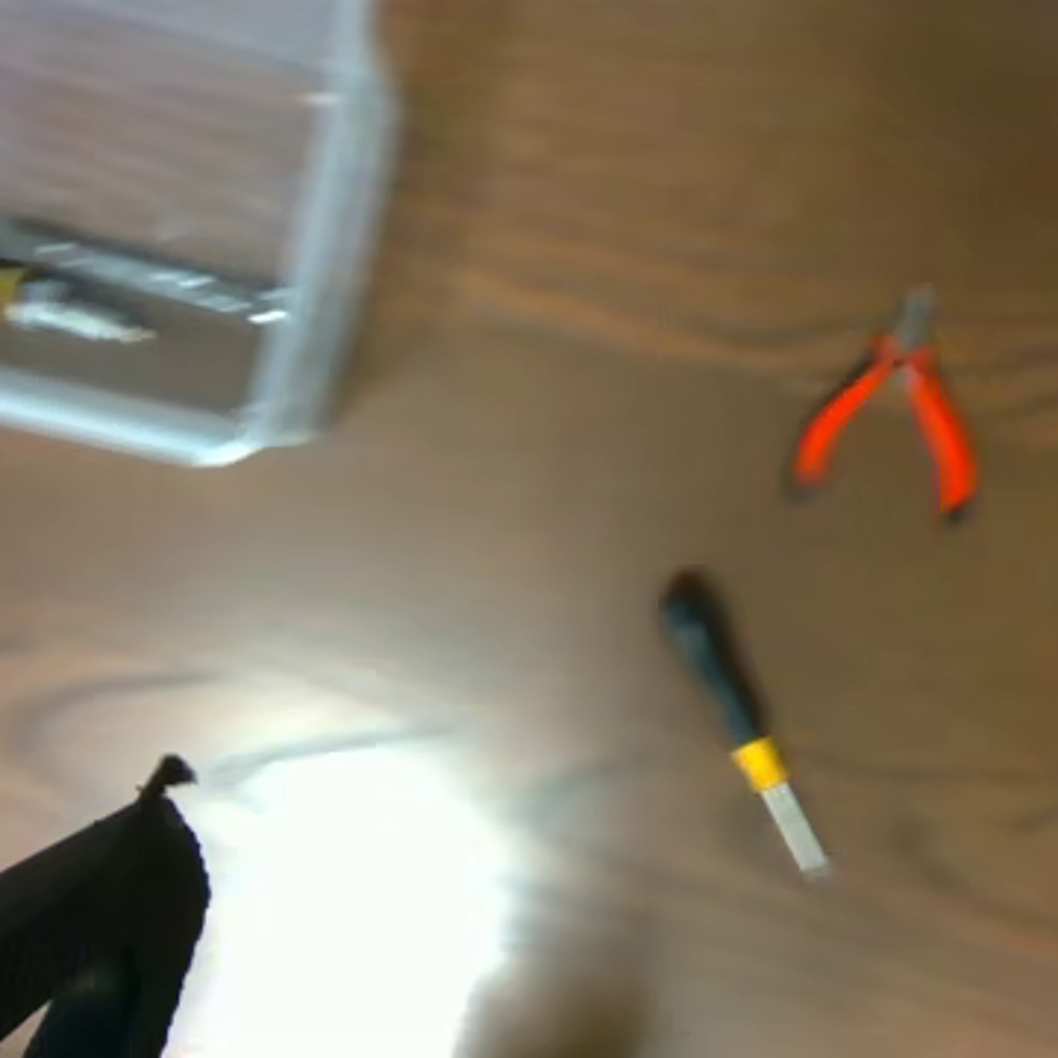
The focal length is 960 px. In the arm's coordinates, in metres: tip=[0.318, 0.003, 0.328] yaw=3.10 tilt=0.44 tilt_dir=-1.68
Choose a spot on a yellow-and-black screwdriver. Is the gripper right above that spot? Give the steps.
Yellow-and-black screwdriver: pixel (695, 615)
Going straight down, the gripper lands at: (631, 608)
Error right in the image ~ 0.029 m
Error up in the image ~ -0.003 m
Image right, in the arm's axes = (cos(yaw), sin(yaw)) = (cos(3.10), sin(3.10)) = (-0.999, 0.042)
Image up, in the arm's axes = (-sin(yaw), cos(yaw)) = (-0.042, -0.999)
Move = error right * image right + error up * image up = 0.029 * (-0.999, 0.042) + (-0.003) * (-0.042, -0.999) = (-0.029, 0.004) m
New position = tip + move = (0.318, 0.003) + (-0.029, 0.004) = (0.289, 0.007) m
Distance to move = sqrt((-0.029)**2 + 0.004**2) = 0.029 m
Lined up (within 0.02 m)? 0.029 >= 0.02, so no
